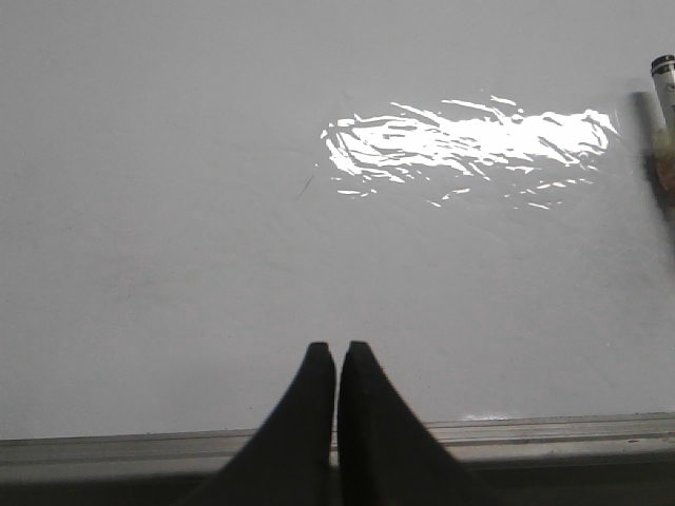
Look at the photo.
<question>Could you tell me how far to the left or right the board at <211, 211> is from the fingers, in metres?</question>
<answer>Left 0.064 metres.</answer>
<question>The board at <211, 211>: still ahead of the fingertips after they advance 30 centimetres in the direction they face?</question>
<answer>No.</answer>
